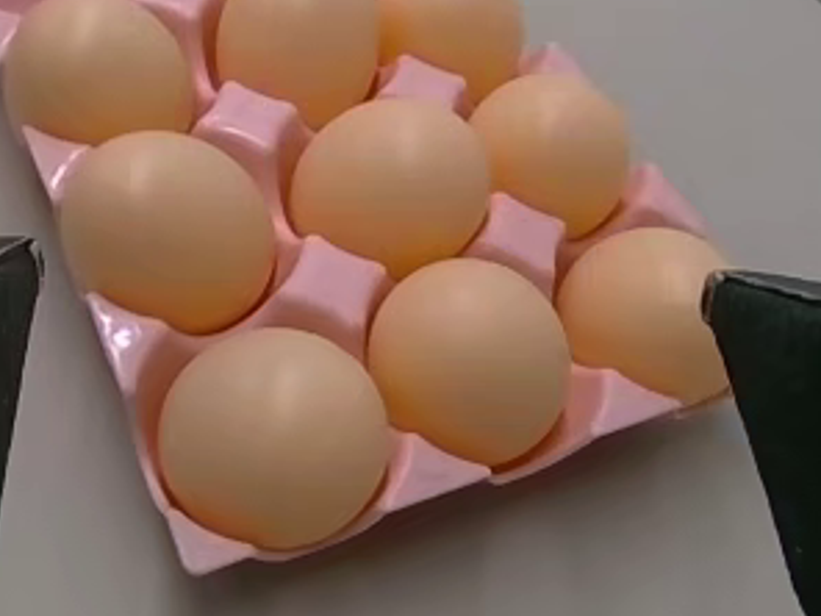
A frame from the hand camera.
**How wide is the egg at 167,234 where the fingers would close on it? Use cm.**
4.4

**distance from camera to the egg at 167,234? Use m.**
0.210

